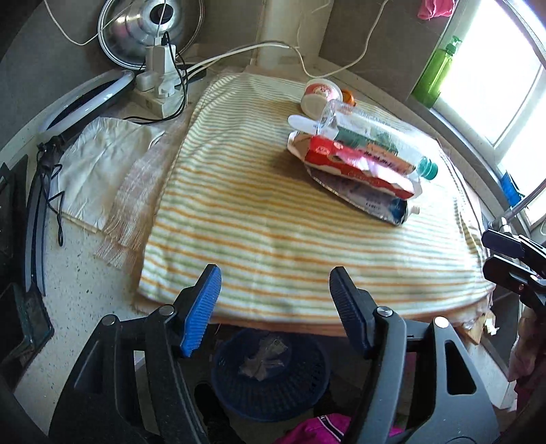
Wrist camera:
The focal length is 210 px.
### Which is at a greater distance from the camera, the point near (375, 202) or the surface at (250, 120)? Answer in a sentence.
Out of the point near (375, 202) and the surface at (250, 120), the one further from the camera is the surface at (250, 120).

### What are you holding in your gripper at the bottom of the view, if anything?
Nothing, it's empty.

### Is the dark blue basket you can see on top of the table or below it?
Below

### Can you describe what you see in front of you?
I see a table covered with a striped cloth, with a pile of colourful packages on its far right side, a dark blue basket on the floor below, and black gripper fingers in the foreground.

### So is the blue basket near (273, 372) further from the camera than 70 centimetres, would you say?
No.

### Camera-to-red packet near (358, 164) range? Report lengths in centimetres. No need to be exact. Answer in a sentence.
The camera sees the red packet near (358, 164) at a depth of 19 centimetres.

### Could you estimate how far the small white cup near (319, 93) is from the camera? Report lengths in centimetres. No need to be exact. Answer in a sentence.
The small white cup near (319, 93) lies at roughly 29 centimetres from the camera.

